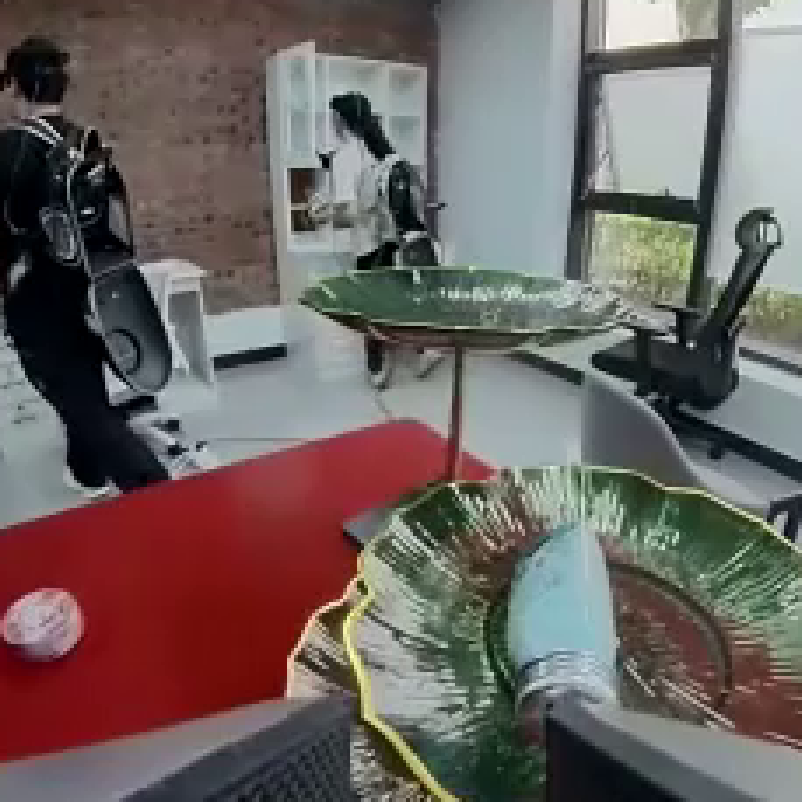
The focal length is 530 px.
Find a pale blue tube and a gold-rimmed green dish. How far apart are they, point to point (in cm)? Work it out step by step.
Pale blue tube: at (555, 618), depth ≈ 17.7 cm
Gold-rimmed green dish: at (754, 604), depth ≈ 21.0 cm
Gap in the image plane ≈ 9.7 cm
Depth gap = 21.0 - 17.7 = 3.3 cm
Total distance = sqrt(gap in the image plane^2 + depth gap^2) = sqrt(9.7^2 + 3.3^2) = 10.2 cm
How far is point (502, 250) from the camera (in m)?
3.437
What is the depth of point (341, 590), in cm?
46.8
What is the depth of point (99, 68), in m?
2.260
